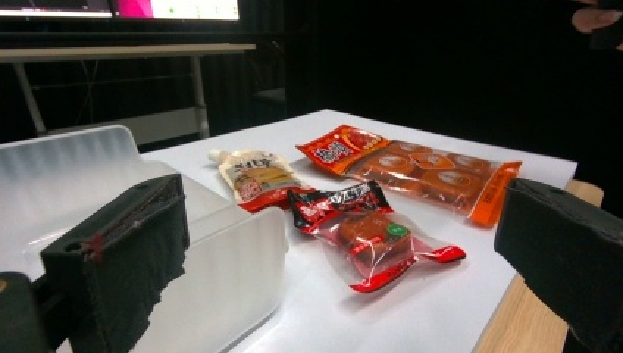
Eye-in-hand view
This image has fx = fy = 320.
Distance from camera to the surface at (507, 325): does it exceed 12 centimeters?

yes

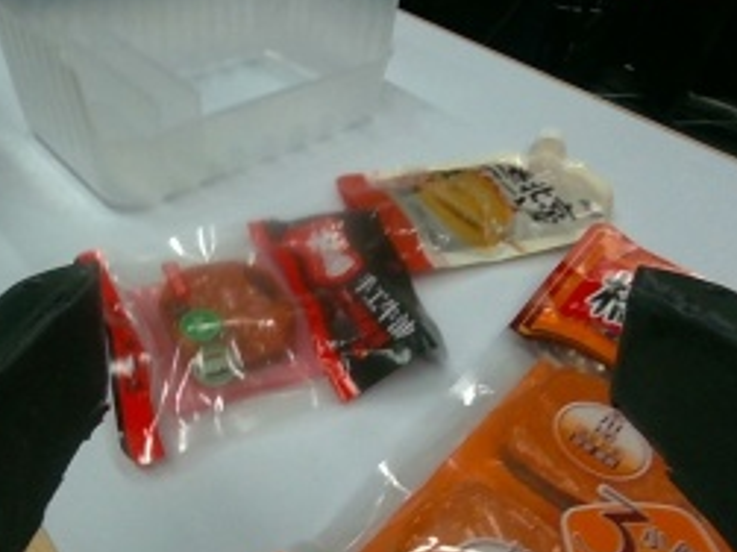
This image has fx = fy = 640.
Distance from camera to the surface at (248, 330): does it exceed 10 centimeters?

yes

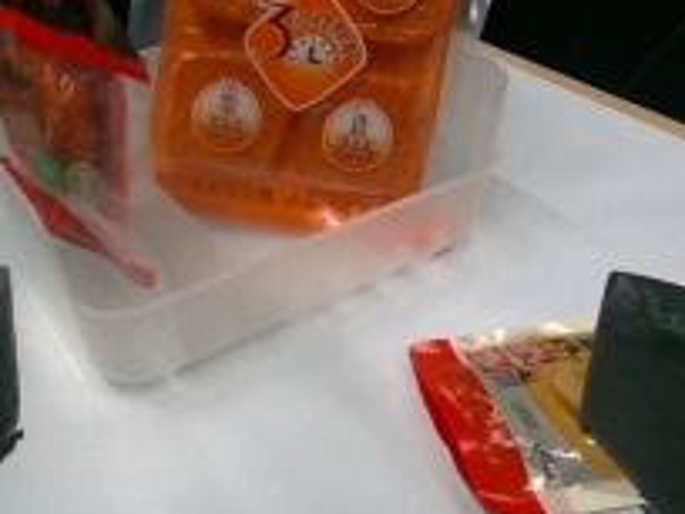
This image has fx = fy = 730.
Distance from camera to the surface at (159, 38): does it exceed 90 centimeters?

no

